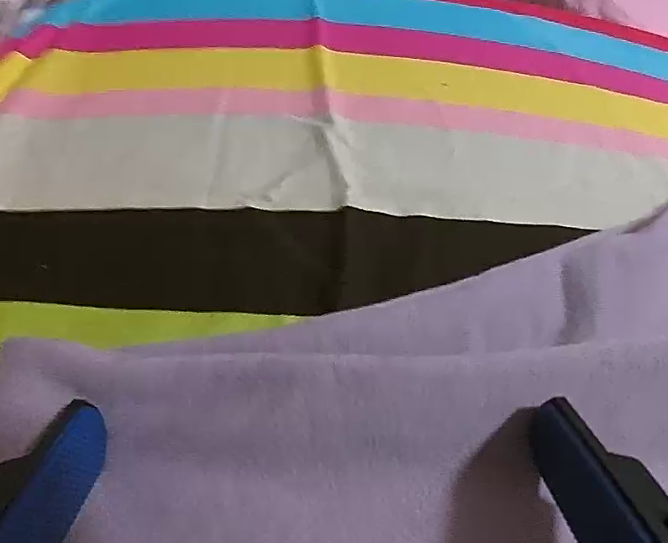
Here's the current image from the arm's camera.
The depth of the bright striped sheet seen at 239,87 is 25.0 cm.
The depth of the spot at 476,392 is 12.4 cm.
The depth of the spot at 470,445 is 11.8 cm.
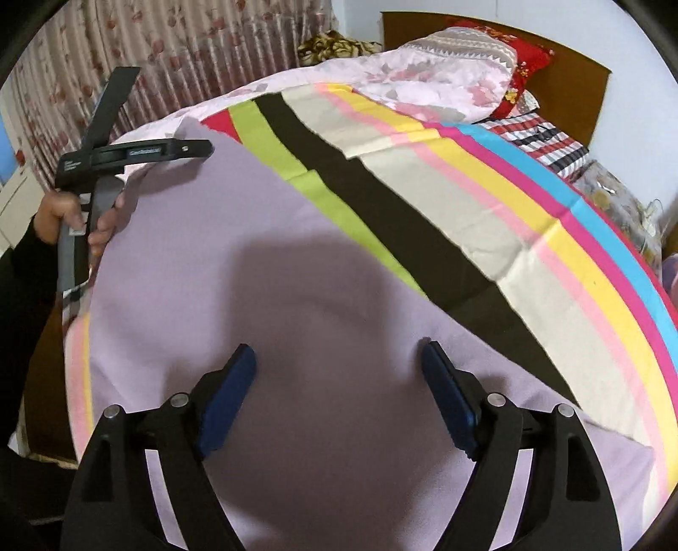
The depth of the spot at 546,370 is 12.1 cm.
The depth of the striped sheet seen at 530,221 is 19.5 cm.
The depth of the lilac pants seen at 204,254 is 18.4 cm.
